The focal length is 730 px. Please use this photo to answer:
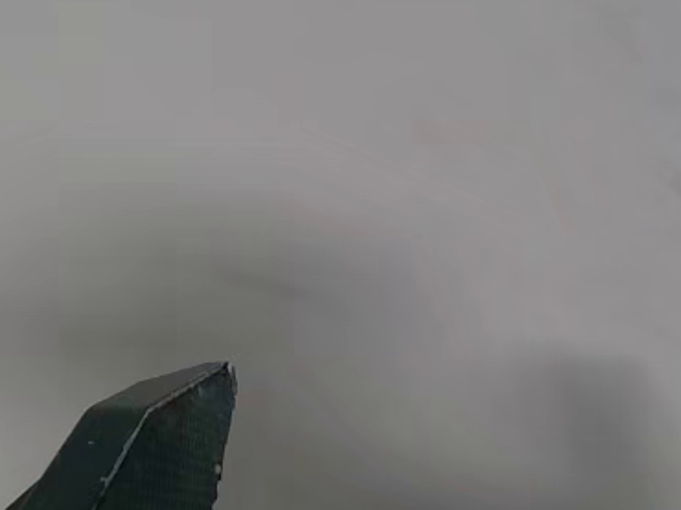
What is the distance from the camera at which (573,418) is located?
12.9 cm

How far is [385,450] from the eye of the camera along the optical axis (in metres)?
0.13

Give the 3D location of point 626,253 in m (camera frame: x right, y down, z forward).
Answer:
(0.062, -0.001, 0.153)

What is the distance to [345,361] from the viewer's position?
5.52 inches

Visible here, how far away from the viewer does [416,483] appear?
12.3cm

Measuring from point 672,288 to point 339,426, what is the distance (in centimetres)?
7.6

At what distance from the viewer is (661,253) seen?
15.3 centimetres

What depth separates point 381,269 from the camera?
15.4 cm

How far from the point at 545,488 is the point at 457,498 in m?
0.01

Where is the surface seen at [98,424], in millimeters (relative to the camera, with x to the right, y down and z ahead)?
(-24, 17, 74)

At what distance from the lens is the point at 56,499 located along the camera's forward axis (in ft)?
0.21

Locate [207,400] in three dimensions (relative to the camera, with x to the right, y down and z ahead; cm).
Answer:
(-1.7, 1.9, 9.3)

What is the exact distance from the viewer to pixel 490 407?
0.13 m

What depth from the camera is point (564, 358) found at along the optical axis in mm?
138
